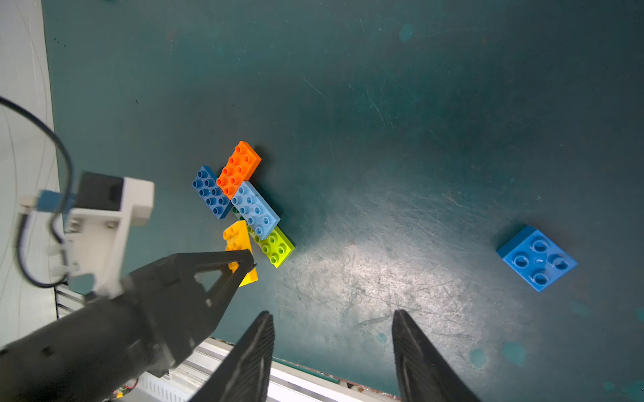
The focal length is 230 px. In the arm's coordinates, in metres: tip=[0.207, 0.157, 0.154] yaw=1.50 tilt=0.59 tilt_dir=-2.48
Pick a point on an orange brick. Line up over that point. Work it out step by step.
Orange brick: at (242, 163)
Spot straight below the gripper: (384, 247)
Gap right in the image ≈ -0.167 m
Gap up in the image ≈ 0.083 m
Image right, in the arm's axes = (cos(yaw), sin(yaw)) = (cos(1.50), sin(1.50)) = (0.071, 0.997)
Image up, in the arm's axes = (-sin(yaw), cos(yaw)) = (-0.997, 0.071)
Move = gap right × image right + gap up × image up = -0.167 × (0.071, 0.997) + 0.083 × (-0.997, 0.071) = (-0.095, -0.161) m
New position = tip + move = (0.207, 0.157) + (-0.095, -0.161) = (0.112, -0.004) m
Length of the move = √((-0.095)² + (-0.161)²) = 0.187 m
Lined up before the move (within 0.02 m)? 0.187 ≥ 0.02, so no
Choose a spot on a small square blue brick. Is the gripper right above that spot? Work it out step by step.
Small square blue brick: at (535, 257)
Spot straight below the gripper: (384, 247)
Gap right in the image ≈ 0.115 m
Gap up in the image ≈ 0.008 m, after correcting for the viewing angle (in raw pixels, the point is below the landing spot)
Image right, in the arm's axes = (cos(yaw), sin(yaw)) = (cos(1.50), sin(1.50)) = (0.071, 0.997)
Image up, in the arm's axes = (-sin(yaw), cos(yaw)) = (-0.997, 0.071)
Move = gap right × image right + gap up × image up = 0.115 × (0.071, 0.997) + 0.008 × (-0.997, 0.071) = (0.000, 0.115) m
New position = tip + move = (0.207, 0.157) + (0.000, 0.115) = (0.207, 0.272) m
Length of the move = √(0.000² + 0.115²) = 0.115 m
Lined up (within 0.02 m)? 0.115 ≥ 0.02, so no
